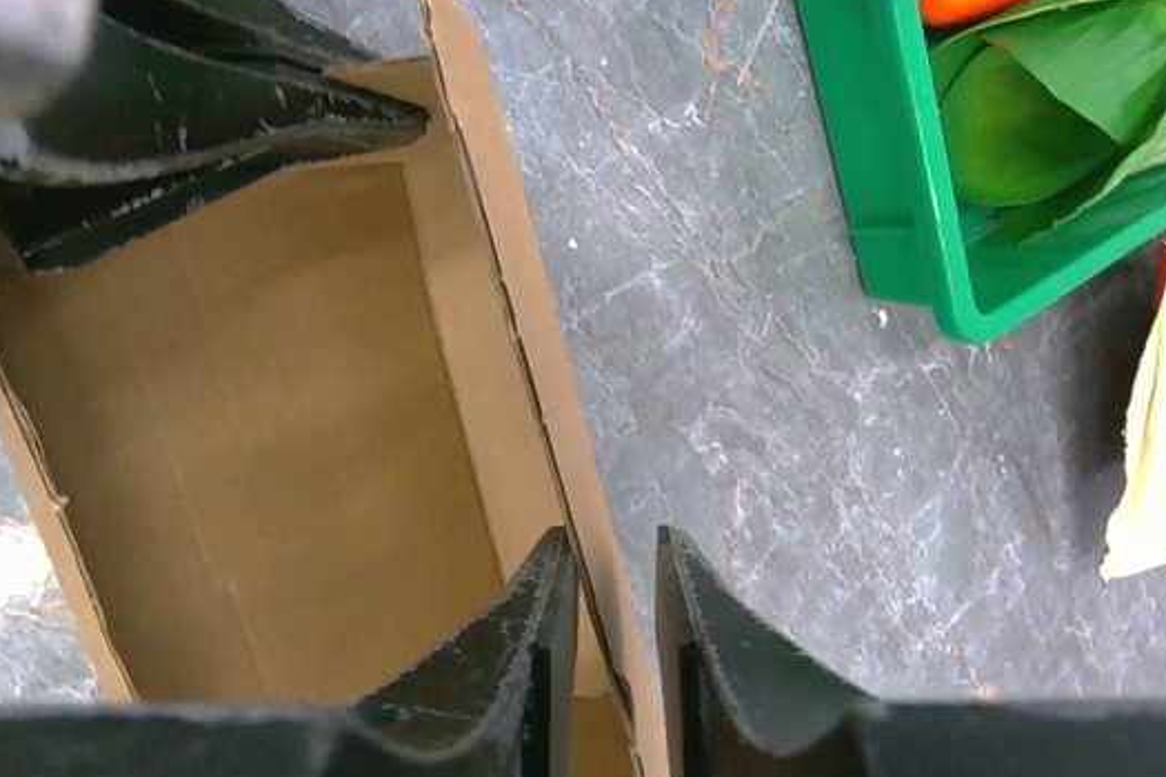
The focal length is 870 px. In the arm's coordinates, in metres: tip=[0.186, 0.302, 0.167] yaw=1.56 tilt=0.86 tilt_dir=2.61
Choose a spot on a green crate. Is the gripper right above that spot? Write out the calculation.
Green crate: pixel (929, 249)
Where the gripper would land: (375, 428)
Offset right in the image ≈ 0.187 m
Offset up in the image ≈ 0.057 m
Image right, in the arm's axes = (cos(yaw), sin(yaw)) = (cos(1.56), sin(1.56)) = (0.011, 1.000)
Image up, in the arm's axes = (-sin(yaw), cos(yaw)) = (-1.000, 0.011)
Move = offset right × image right + offset up × image up = 0.187 × (0.011, 1.000) + 0.057 × (-1.000, 0.011) = (-0.055, 0.188) m
Goal = tip + move = (0.186, 0.302) + (-0.055, 0.188) = (0.131, 0.490) m
Length of the move = √((-0.055)² + 0.188²) = 0.196 m
Lined up (within 0.02 m)? 0.196 ≥ 0.02, so no
